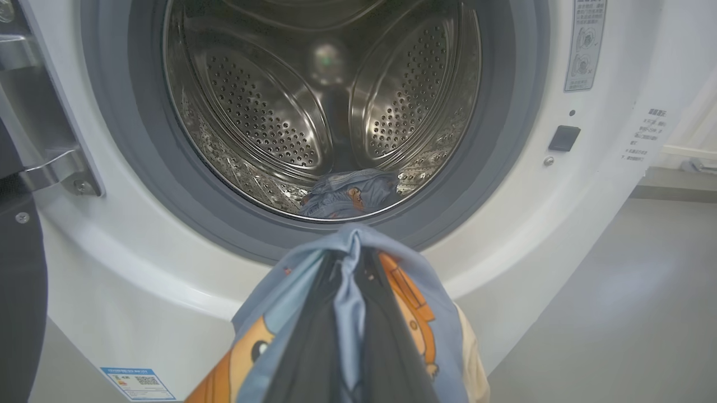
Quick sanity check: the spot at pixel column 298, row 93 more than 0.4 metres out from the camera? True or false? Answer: true
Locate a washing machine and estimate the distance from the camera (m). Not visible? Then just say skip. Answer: column 559, row 235, 0.284 metres
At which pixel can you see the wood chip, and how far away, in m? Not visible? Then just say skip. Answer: skip
